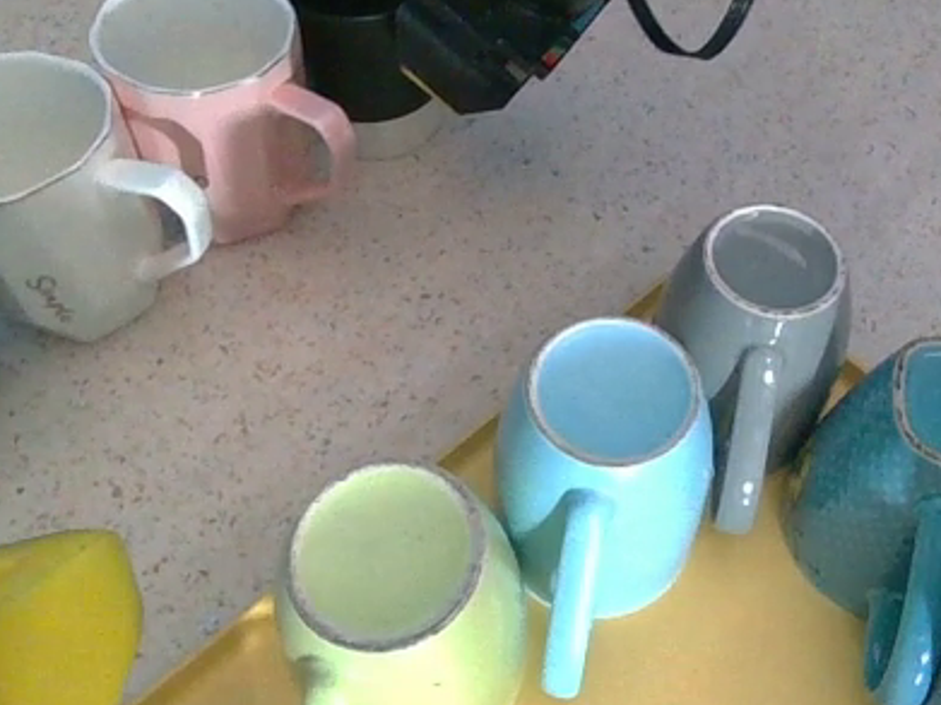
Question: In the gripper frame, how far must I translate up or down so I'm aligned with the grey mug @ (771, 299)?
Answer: down: 9.4 centimetres

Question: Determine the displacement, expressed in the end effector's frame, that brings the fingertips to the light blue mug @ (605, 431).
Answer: right: 0.2 centimetres, down: 11.2 centimetres and forward: 16.6 centimetres

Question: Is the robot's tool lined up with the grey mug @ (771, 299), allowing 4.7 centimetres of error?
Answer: nope

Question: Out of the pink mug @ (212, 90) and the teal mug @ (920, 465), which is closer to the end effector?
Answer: the teal mug

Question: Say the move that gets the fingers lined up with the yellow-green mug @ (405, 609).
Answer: left: 5.2 centimetres and down: 13.3 centimetres

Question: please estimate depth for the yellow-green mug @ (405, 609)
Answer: about 25.6 centimetres

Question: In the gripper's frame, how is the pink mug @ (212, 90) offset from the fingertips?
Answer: left: 15.5 centimetres, down: 4.1 centimetres and forward: 28.8 centimetres

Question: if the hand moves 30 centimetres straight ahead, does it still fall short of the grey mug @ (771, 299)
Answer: nope

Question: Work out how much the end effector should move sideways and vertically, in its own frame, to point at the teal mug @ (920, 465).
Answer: right: 10.1 centimetres and down: 12.2 centimetres

